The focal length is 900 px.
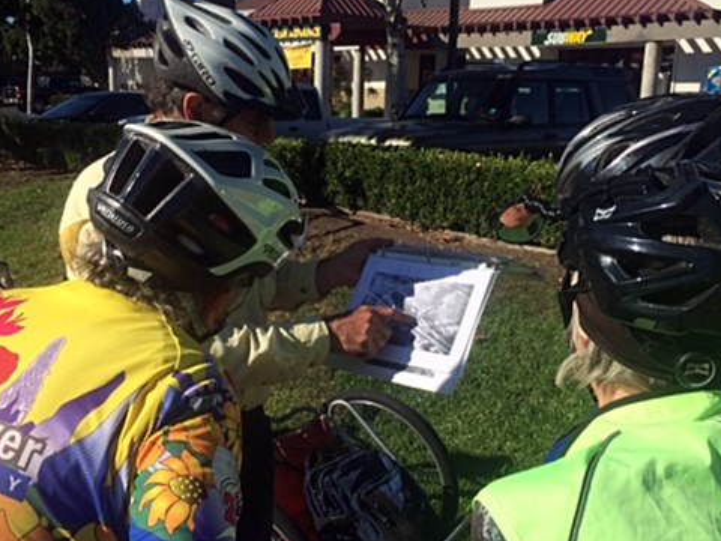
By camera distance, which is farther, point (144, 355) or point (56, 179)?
point (56, 179)

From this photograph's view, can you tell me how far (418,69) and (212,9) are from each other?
110 feet

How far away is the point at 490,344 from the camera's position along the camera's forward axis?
5678mm

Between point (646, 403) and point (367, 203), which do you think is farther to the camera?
point (367, 203)

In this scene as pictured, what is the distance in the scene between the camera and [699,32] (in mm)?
25194

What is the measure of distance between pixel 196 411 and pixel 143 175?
0.45 m

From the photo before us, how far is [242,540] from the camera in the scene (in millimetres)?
2326

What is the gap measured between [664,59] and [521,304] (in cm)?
2501

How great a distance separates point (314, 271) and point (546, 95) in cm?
804

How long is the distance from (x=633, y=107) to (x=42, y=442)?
2192mm

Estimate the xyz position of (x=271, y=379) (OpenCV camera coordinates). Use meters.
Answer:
(-0.21, 0.26, 2.14)

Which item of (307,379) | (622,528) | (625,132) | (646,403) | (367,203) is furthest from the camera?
(367,203)

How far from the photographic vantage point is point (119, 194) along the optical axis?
5.02 feet

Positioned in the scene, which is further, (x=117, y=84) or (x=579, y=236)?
(x=117, y=84)

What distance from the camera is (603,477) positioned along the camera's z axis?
1173mm

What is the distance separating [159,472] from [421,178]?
6.99 meters

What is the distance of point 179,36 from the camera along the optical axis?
101 inches

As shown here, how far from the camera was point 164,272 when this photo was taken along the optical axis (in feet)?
4.93

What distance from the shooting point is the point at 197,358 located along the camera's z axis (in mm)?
1376

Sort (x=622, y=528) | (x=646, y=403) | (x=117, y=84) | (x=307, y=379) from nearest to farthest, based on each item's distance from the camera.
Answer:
(x=622, y=528) < (x=646, y=403) < (x=307, y=379) < (x=117, y=84)

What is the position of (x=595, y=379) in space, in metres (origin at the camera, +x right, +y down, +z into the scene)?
(0.39, 0.18, 1.53)

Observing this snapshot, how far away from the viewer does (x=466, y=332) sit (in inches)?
82.3

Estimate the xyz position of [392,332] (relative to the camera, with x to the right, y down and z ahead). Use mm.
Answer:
(77, 150, 2172)
